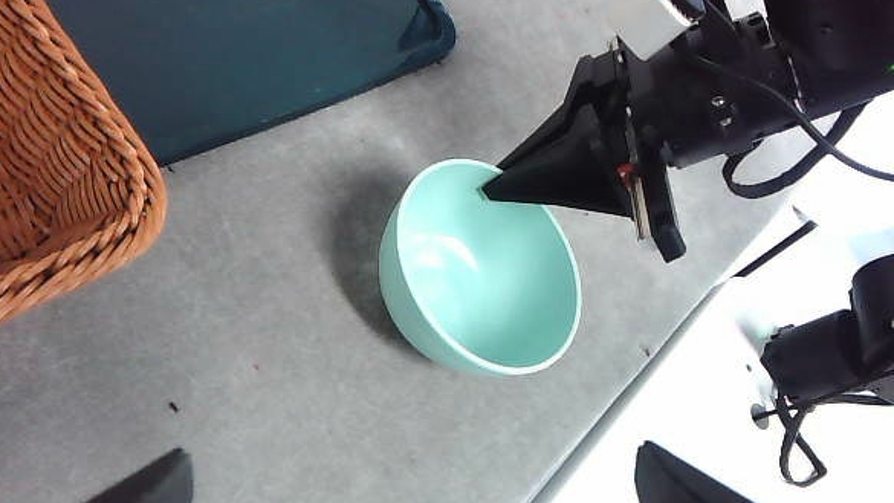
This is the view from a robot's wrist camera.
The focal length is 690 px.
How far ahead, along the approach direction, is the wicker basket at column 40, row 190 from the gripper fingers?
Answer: 7.5 inches in the pointing direction.
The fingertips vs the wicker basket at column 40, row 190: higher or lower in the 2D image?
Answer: The fingertips are lower in the 2D image.
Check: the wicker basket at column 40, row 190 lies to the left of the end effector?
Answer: Yes
